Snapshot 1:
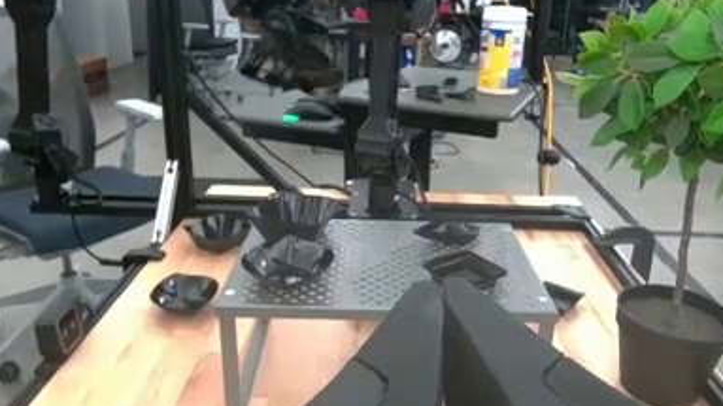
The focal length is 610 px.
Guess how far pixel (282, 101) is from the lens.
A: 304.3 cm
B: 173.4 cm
B: 173.4 cm
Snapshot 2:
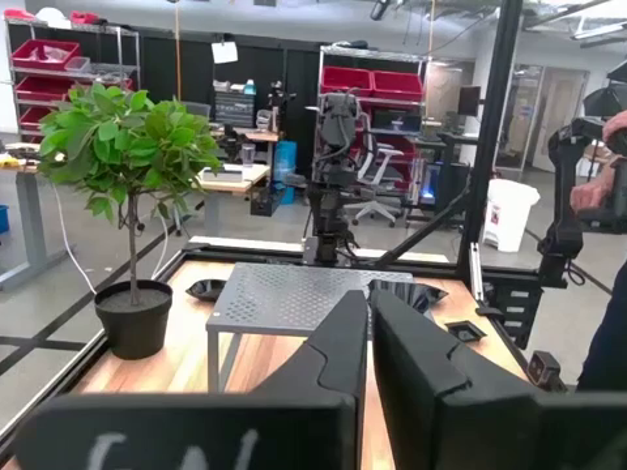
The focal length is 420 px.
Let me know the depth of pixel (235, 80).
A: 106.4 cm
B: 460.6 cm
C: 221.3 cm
B: 460.6 cm
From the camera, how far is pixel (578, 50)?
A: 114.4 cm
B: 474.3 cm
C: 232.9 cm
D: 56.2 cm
B: 474.3 cm
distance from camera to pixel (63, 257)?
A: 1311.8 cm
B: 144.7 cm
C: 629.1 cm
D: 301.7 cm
D: 301.7 cm
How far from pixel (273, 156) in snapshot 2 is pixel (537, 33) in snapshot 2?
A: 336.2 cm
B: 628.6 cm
A: 336.2 cm
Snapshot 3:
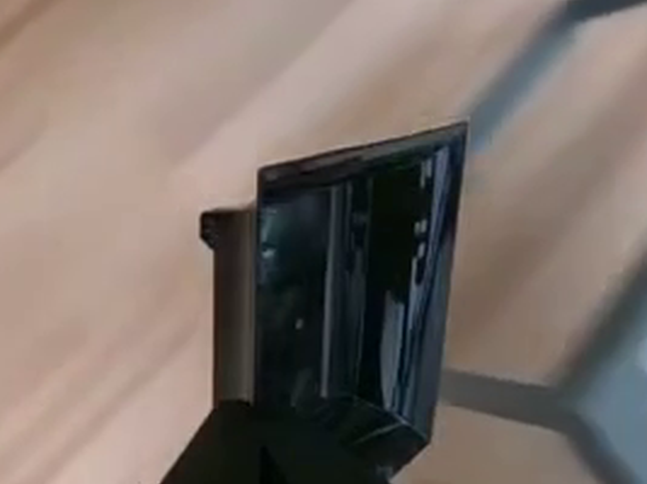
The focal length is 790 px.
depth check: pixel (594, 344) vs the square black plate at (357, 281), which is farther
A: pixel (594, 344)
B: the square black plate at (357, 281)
A: pixel (594, 344)
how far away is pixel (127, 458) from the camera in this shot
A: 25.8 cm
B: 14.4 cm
A: 25.8 cm
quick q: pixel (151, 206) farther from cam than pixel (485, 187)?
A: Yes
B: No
B: No
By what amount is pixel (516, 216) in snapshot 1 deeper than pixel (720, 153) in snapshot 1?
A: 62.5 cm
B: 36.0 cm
A: 62.5 cm
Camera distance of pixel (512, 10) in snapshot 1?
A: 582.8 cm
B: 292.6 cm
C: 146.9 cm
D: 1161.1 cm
C: 146.9 cm
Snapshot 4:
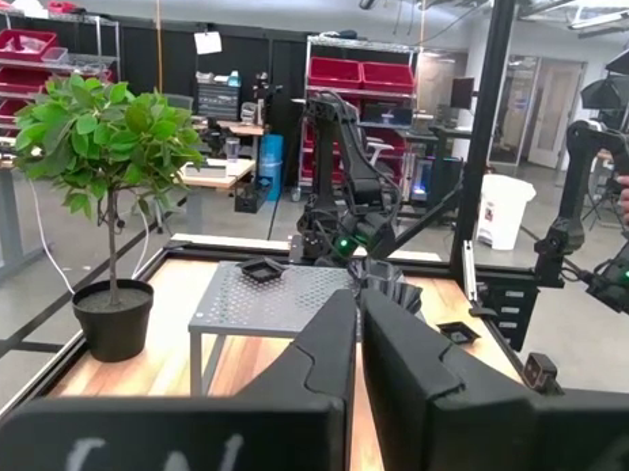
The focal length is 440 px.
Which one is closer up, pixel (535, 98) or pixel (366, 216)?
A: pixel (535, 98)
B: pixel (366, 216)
B: pixel (366, 216)
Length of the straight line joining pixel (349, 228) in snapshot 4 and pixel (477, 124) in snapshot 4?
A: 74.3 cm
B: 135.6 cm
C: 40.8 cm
C: 40.8 cm
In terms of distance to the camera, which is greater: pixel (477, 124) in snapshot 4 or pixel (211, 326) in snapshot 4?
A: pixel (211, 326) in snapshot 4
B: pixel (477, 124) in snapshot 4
B: pixel (477, 124) in snapshot 4
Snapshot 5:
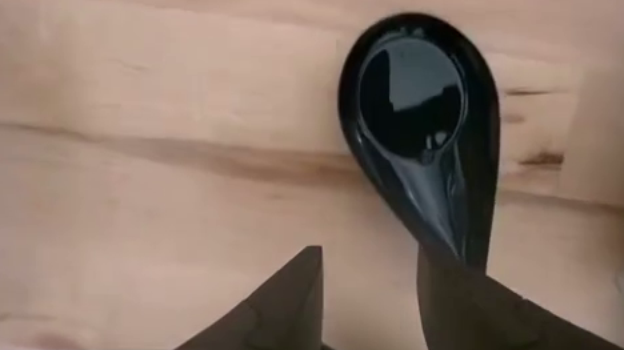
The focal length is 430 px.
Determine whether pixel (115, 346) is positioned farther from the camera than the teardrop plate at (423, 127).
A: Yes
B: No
A: Yes
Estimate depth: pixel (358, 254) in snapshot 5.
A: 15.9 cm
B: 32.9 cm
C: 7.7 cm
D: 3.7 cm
A: 15.9 cm
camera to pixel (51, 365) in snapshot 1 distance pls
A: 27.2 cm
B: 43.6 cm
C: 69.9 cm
C: 69.9 cm
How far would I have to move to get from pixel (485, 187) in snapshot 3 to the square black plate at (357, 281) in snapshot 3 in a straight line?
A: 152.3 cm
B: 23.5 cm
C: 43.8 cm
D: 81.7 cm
B: 23.5 cm
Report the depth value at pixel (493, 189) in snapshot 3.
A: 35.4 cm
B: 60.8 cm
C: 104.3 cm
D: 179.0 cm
A: 35.4 cm
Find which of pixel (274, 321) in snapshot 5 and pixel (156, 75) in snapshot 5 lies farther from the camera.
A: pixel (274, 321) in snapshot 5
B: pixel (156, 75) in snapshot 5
B: pixel (156, 75) in snapshot 5
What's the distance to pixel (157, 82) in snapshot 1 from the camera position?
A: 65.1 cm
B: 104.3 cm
B: 104.3 cm
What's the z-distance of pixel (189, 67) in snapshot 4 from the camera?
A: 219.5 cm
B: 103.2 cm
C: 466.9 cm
C: 466.9 cm
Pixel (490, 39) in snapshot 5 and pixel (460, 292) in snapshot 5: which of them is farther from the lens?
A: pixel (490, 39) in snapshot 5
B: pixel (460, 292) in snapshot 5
A: pixel (490, 39) in snapshot 5
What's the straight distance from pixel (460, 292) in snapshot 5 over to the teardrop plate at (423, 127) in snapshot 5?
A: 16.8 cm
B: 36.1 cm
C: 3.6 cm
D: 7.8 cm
D: 7.8 cm
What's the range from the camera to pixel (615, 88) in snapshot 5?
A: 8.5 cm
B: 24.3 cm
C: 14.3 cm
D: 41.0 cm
C: 14.3 cm
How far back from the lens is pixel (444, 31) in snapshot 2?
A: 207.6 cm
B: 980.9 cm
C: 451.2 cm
C: 451.2 cm
